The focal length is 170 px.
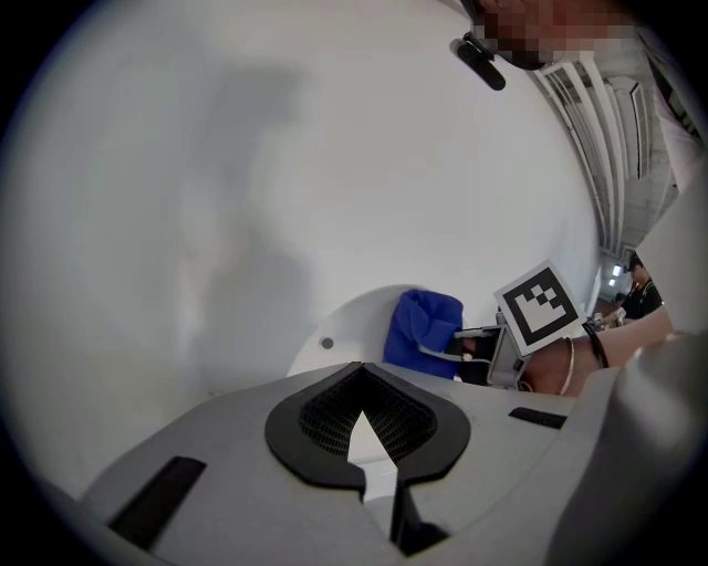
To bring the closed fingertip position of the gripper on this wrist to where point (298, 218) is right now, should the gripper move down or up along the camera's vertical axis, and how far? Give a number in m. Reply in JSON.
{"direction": "up", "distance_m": 0.234}

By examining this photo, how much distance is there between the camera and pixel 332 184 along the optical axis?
431 mm

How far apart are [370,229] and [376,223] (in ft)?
0.09

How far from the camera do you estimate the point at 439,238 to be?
56.1 cm

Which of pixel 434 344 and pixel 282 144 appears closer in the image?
pixel 434 344

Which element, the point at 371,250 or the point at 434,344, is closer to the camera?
the point at 434,344

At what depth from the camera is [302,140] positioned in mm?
369

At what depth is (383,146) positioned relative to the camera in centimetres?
41.9

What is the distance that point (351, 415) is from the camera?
0.09 m

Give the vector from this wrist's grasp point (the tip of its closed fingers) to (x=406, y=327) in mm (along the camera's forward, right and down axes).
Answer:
(108, 60, 9)

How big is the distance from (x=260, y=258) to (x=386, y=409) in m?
0.50

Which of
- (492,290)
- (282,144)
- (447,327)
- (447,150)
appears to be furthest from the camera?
(492,290)

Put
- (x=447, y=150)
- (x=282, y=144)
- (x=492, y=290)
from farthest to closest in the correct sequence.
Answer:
(x=492, y=290), (x=447, y=150), (x=282, y=144)

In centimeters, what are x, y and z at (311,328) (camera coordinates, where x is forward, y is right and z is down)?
(56.1, -15.8, 16.5)

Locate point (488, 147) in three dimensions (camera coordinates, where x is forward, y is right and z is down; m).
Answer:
(0.477, 0.554, -0.567)

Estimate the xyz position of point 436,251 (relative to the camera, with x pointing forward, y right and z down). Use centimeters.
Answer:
(57.5, 29.2, -11.2)

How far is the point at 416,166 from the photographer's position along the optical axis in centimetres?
46.0

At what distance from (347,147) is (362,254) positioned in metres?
0.33

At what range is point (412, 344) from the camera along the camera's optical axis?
218mm

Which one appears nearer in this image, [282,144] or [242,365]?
[282,144]

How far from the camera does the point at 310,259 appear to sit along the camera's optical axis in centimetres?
48.9

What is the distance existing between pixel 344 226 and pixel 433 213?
311mm

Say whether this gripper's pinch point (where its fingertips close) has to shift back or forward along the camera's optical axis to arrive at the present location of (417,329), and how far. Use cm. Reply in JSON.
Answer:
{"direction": "forward", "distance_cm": 9.4}

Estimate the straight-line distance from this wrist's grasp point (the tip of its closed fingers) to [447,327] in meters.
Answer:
0.13

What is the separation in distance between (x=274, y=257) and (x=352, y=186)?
307 mm

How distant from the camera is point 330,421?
0.239ft

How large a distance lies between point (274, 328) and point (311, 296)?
17.7cm
